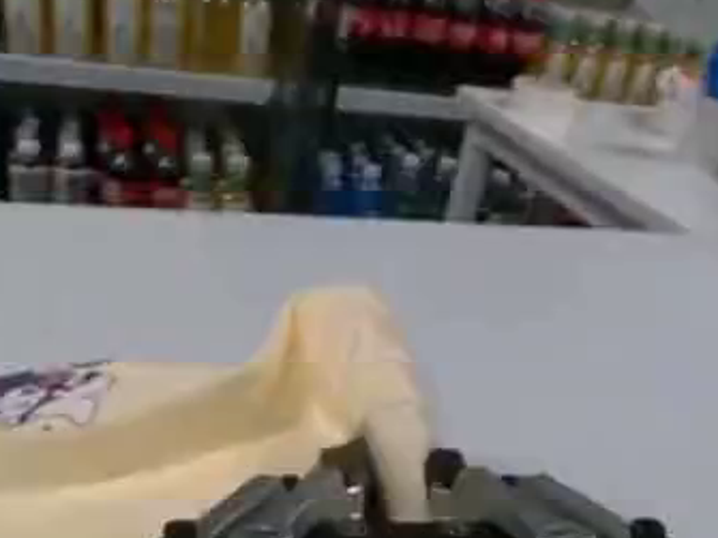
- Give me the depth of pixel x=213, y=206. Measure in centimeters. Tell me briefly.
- The range from the camera to pixel x=213, y=206 is 131.3 centimeters.
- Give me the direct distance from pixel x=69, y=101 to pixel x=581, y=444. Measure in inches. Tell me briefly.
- Straight-line distance, pixel x=69, y=101 to pixel x=581, y=444: 48.9 inches.
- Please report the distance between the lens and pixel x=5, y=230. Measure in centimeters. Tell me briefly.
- Pixel x=5, y=230 sits 43.8 centimeters from the camera.
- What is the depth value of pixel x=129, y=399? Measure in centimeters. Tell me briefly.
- Seen from the camera, pixel x=129, y=399 lies at a depth of 28.6 centimeters.
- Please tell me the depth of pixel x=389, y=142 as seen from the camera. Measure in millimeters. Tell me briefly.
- The camera sees pixel x=389, y=142 at a depth of 1492 millimeters.
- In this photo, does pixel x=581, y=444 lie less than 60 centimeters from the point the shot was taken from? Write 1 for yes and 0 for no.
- 1
